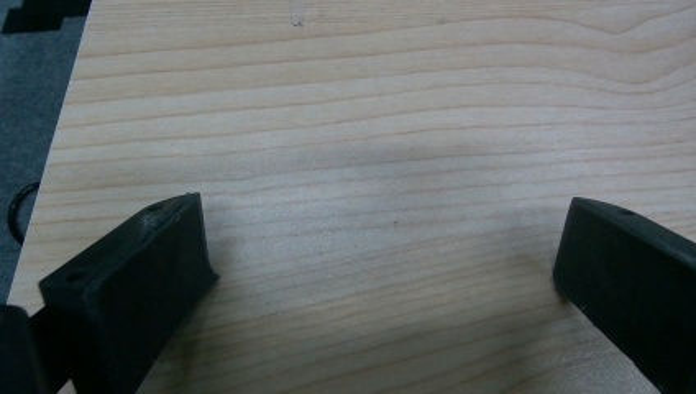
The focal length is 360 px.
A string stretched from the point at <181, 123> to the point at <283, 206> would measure 0.047 metres.
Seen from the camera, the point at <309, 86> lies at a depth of 0.124 metres.
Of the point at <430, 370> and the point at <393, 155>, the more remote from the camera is the point at <393, 155>.
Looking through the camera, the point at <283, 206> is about 0.106 metres away.
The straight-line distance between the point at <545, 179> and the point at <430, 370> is 0.066 metres.
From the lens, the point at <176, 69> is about 0.128 metres away.
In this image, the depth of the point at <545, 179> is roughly 0.109 metres.
